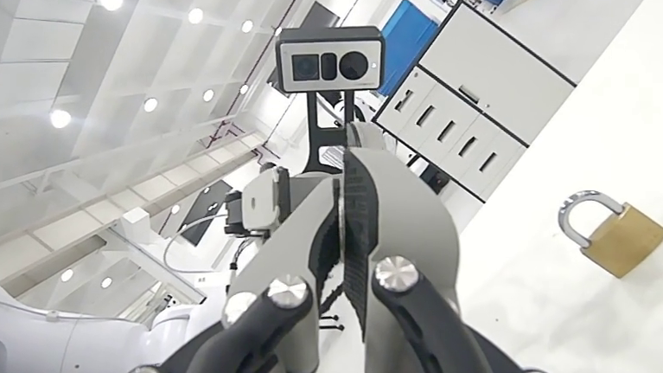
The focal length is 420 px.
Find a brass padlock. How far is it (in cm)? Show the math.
Pixel: (626, 237)
Edges: (589, 258), (624, 204)
Span in the image = sqrt((624 - 589)^2 + (258 - 204)^2) = 64 px
Real span: about 4.1 cm
Depth = focal length * real span / span in the image = 420 * 4.1 / 64 = 26.9 cm
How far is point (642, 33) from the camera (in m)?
0.438
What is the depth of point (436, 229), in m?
0.100
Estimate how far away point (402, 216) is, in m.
0.101
